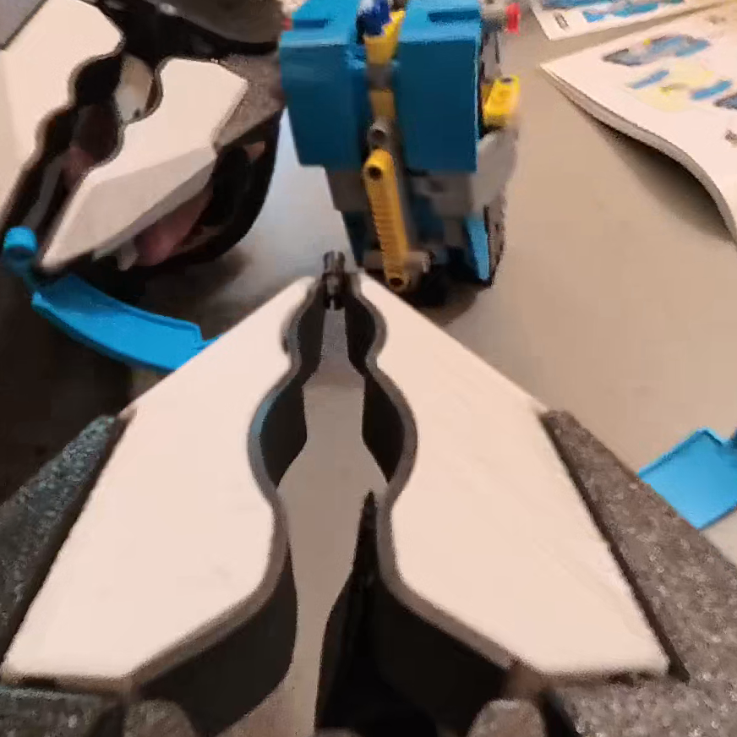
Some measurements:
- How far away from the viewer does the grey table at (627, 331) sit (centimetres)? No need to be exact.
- 26 centimetres
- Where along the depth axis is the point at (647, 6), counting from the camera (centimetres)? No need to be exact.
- 42 centimetres
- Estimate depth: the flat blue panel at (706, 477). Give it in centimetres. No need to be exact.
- 21 centimetres
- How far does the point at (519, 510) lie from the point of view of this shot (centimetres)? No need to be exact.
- 8 centimetres
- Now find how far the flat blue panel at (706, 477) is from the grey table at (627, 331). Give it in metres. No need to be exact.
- 0.07 metres
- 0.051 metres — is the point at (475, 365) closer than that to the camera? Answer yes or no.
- no
